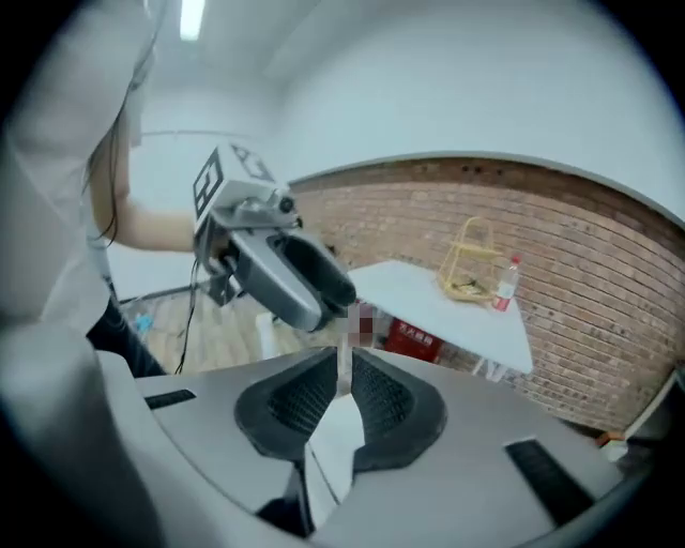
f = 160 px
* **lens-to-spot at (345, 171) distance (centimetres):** 135
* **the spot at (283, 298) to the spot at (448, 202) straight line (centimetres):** 105
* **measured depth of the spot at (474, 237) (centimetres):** 75
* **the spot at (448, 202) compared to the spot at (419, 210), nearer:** spot at (448, 202)
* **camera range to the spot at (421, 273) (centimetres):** 91
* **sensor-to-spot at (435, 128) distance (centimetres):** 65
